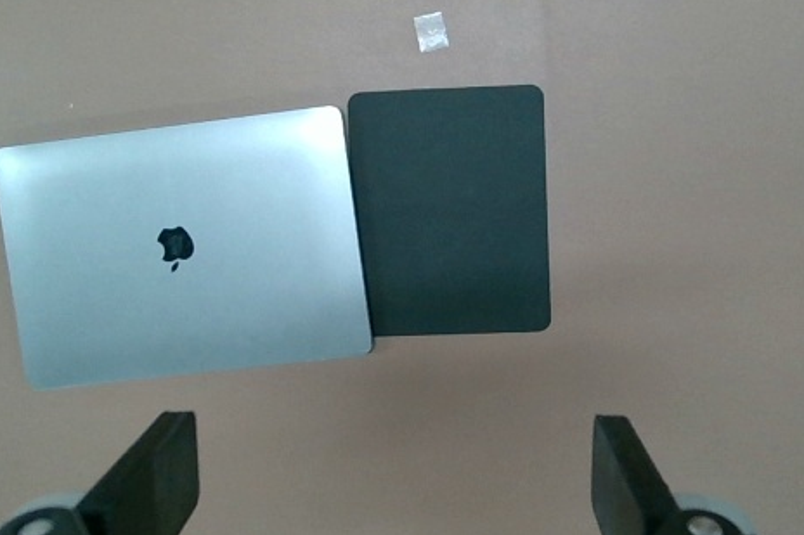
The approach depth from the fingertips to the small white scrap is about 40.5 centimetres.
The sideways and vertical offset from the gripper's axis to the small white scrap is 0.3 centimetres right and 14.9 centimetres up.
